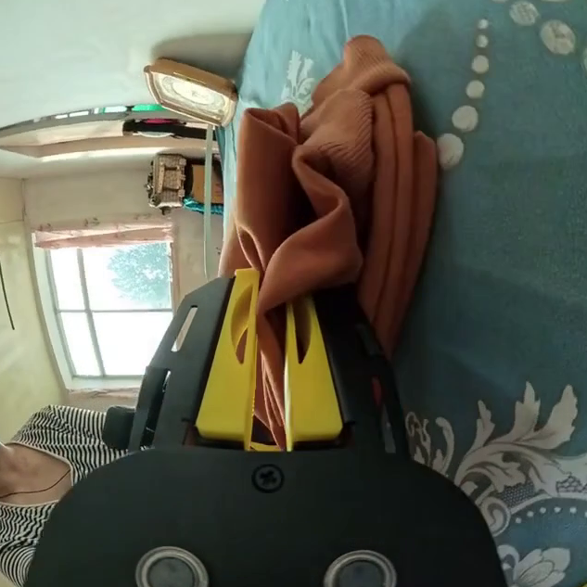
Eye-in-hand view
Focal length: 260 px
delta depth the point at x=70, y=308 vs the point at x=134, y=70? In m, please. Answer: In this image, the point at x=70, y=308 is behind the point at x=134, y=70 by roughly 2.525 m.
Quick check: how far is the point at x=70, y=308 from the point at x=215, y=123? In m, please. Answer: The straight-line distance between the point at x=70, y=308 and the point at x=215, y=123 is 3.956 m.
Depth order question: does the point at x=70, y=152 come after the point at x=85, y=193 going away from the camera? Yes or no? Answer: No.
